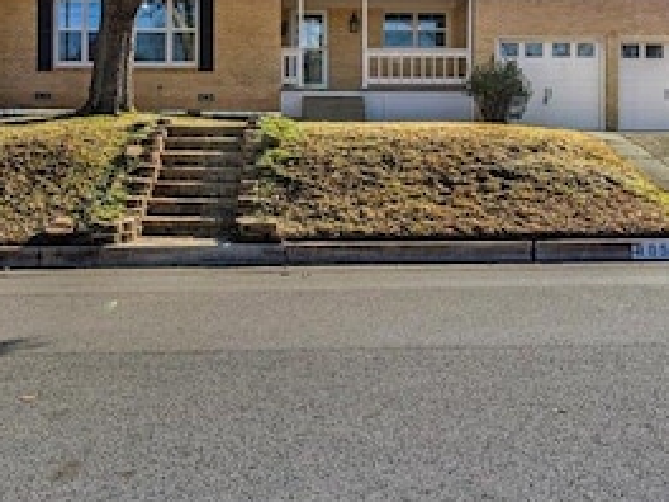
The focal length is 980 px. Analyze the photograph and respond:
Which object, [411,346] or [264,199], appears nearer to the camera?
[411,346]

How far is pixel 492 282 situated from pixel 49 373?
185 inches

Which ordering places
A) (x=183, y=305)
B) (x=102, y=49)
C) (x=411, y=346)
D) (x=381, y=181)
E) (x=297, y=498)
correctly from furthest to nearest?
(x=102, y=49)
(x=381, y=181)
(x=183, y=305)
(x=411, y=346)
(x=297, y=498)

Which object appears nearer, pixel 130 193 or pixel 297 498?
pixel 297 498

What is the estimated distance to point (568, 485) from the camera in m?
4.10

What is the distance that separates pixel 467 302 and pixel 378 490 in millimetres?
4174

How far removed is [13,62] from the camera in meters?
22.4

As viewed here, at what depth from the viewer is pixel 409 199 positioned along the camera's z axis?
41.7 ft

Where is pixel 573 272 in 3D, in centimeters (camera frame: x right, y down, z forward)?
(239, 19, 994)

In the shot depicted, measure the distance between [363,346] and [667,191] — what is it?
29.1ft

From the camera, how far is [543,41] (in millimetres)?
22397

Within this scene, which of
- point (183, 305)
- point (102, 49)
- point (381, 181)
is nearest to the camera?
point (183, 305)

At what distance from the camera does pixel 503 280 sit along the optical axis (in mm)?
9435

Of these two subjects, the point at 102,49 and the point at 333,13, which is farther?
the point at 333,13

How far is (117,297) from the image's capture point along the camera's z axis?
27.9 ft

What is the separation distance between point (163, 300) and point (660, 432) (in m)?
4.70

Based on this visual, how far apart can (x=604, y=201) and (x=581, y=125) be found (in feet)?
33.6

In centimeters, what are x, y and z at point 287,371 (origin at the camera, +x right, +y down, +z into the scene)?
(-28, 69, 582)

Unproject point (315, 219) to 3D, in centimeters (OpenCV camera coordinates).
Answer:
(-24, -41, 1208)

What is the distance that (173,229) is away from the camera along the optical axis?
12137mm

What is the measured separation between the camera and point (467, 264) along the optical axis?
1078 cm

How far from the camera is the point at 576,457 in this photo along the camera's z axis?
441 centimetres

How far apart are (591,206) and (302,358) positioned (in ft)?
23.9
